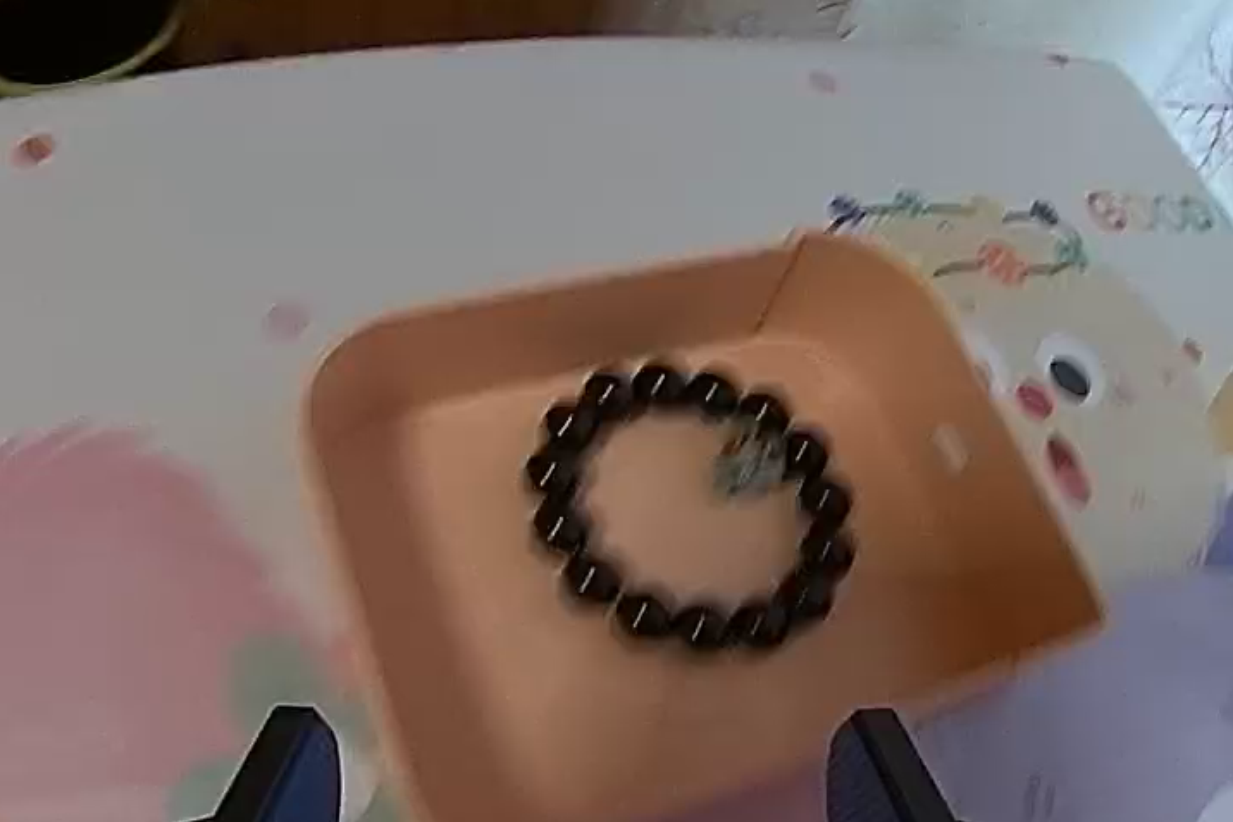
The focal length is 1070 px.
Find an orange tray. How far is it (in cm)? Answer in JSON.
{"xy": [532, 731], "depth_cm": 25.2}
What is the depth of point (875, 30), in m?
0.519
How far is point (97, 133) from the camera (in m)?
0.317
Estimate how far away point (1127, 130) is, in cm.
43.7
